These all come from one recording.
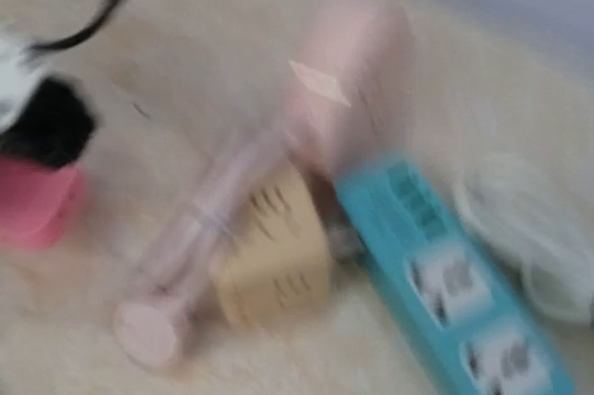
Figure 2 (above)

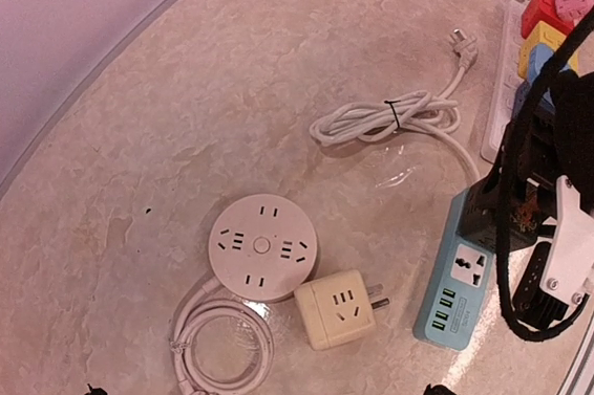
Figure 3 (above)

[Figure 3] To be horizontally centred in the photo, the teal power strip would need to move left.
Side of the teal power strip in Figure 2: right.
